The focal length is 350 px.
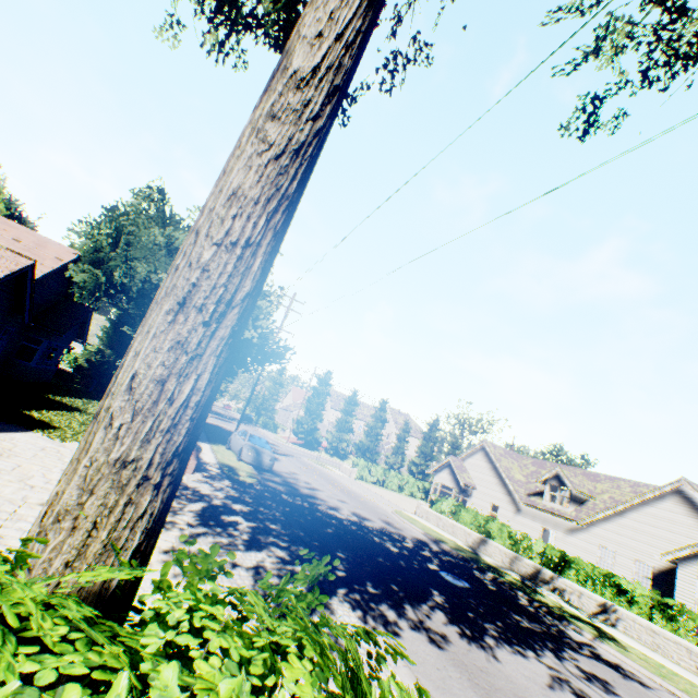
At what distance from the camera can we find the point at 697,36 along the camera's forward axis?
20.0 feet

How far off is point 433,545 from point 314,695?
57.4 feet

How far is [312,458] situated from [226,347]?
39.8 m

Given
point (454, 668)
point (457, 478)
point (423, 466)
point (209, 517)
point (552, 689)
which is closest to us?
point (454, 668)

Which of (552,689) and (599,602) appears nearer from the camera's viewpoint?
(552,689)

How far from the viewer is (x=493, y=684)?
6.16 m

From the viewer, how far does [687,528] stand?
19797 millimetres

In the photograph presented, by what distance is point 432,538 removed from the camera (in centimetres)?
1772

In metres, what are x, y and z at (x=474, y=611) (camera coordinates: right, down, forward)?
(3.45, 7.18, 9.55)

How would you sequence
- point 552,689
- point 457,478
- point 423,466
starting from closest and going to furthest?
point 552,689
point 457,478
point 423,466

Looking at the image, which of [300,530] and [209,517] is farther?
[300,530]

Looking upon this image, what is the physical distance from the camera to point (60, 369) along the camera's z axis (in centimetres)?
2664

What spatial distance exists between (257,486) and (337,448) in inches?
1621

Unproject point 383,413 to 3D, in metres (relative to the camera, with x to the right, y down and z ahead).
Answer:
(5.59, 10.56, 56.78)

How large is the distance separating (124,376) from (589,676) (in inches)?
464

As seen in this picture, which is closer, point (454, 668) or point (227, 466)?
point (454, 668)

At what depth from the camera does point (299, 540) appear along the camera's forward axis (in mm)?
9906

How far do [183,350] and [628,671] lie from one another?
14253 millimetres

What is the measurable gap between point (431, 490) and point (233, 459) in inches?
960

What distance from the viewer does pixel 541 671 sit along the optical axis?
7.38 m

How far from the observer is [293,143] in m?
2.15

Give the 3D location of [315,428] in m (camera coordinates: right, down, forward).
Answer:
(-5.14, 12.23, 53.97)

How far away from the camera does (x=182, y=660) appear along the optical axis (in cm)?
179
